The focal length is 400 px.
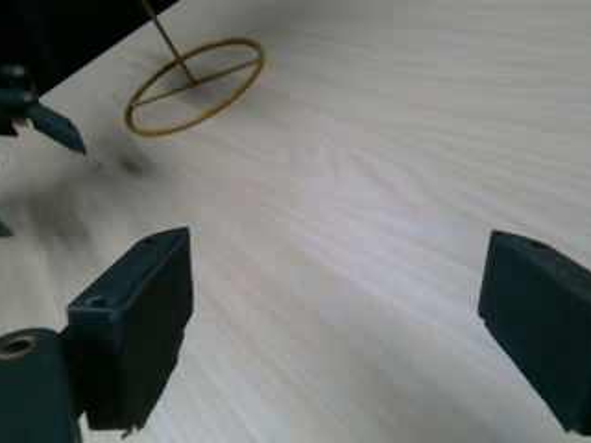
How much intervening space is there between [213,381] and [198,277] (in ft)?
0.219

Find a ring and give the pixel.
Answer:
(191, 83)

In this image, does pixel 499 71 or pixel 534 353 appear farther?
pixel 499 71

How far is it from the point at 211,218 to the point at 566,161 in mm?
207

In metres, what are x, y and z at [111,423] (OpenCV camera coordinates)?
(-0.031, 0.034, 0.067)

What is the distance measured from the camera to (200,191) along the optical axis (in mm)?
295

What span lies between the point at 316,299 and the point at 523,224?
105mm

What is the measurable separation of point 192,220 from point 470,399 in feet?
0.649

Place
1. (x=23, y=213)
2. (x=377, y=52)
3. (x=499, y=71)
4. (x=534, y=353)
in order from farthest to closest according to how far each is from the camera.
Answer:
(x=23, y=213) → (x=377, y=52) → (x=499, y=71) → (x=534, y=353)

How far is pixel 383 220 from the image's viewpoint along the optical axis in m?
0.218

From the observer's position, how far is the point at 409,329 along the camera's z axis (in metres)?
0.176

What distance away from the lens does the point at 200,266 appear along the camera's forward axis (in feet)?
0.809

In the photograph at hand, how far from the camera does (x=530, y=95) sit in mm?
237

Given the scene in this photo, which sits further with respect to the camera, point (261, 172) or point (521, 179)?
point (261, 172)

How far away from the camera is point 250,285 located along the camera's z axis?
223 mm

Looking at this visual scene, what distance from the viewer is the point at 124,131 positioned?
1.327 feet

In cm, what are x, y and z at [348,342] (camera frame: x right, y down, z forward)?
(2.4, 5.5, 18.2)

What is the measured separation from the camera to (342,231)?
22.3 cm
